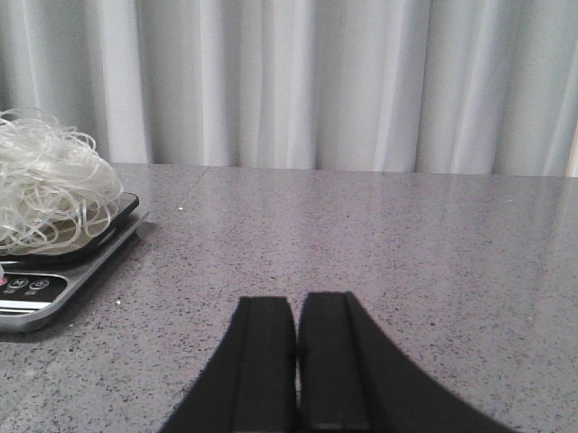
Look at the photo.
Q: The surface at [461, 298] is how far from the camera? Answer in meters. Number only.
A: 0.346
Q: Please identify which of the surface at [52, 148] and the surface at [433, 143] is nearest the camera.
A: surface at [52, 148]
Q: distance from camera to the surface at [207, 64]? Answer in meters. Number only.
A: 0.678
